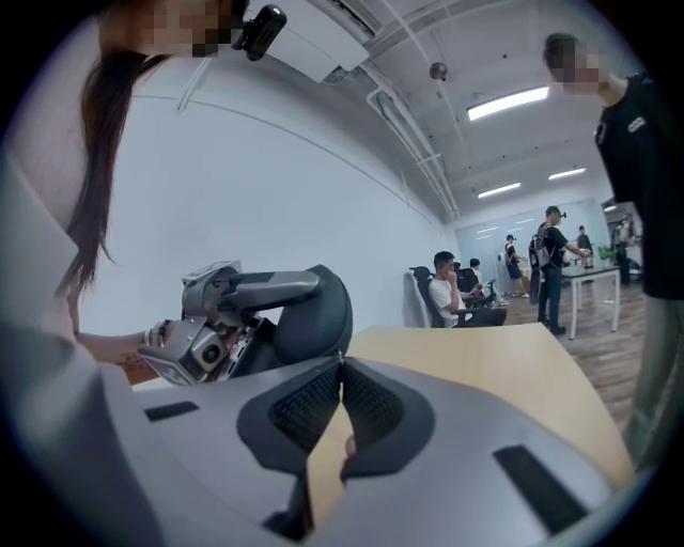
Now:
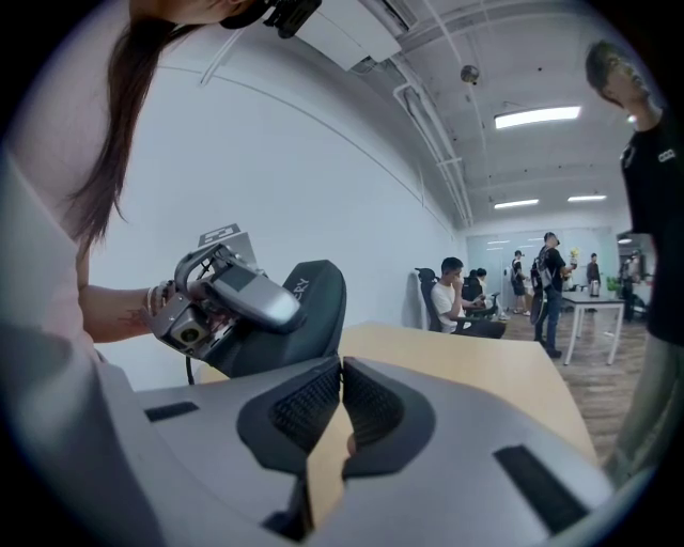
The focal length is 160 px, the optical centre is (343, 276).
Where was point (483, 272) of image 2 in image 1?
[476, 262]
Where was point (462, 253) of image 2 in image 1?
[452, 246]
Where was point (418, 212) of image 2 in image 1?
[404, 212]
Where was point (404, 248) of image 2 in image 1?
[396, 249]
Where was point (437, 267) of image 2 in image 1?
[430, 264]
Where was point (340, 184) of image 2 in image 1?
[326, 195]
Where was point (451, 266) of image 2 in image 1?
[443, 260]
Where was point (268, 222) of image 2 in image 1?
[261, 242]
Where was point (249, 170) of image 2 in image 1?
[236, 192]
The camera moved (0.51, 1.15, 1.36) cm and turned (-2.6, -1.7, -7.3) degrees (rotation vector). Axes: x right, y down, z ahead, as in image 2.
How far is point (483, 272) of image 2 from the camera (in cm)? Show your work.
Match in image 1: (476, 262)
Lens distortion: too large to triangulate
Estimated depth ≈ 239.3 cm
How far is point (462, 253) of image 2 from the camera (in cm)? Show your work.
Match in image 1: (452, 246)
Lens distortion: too large to triangulate
Estimated depth ≈ 414.6 cm
